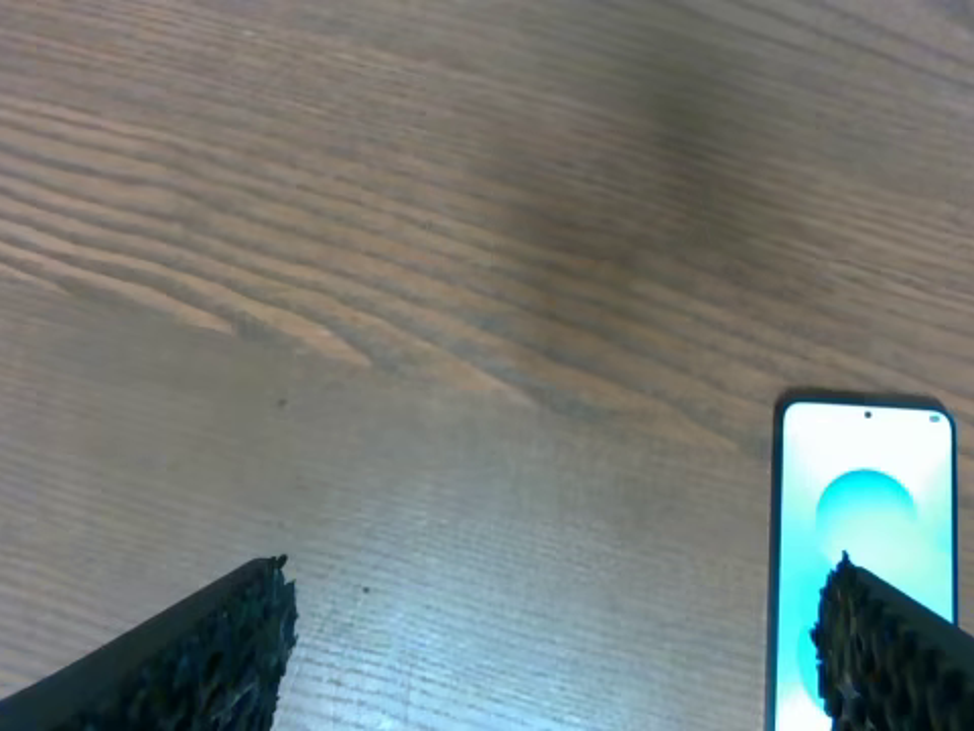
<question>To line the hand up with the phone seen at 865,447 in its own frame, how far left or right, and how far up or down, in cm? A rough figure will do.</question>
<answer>Go 13 cm right and 8 cm down.</answer>
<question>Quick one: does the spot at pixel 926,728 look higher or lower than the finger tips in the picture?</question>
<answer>The spot at pixel 926,728 is lower in the picture.</answer>
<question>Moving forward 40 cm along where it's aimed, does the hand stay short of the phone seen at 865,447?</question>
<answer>Nope</answer>
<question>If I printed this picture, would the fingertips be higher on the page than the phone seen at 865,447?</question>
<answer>Nope.</answer>
